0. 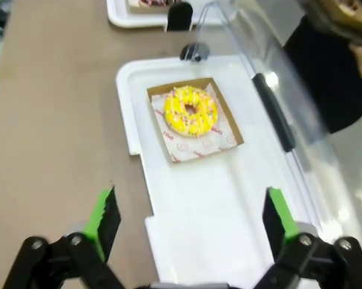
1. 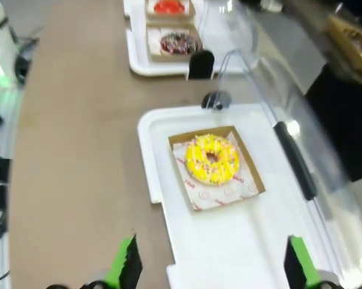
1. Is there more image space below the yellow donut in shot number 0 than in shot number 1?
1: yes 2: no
1: yes
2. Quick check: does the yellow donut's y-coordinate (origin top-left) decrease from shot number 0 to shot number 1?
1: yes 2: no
2: no
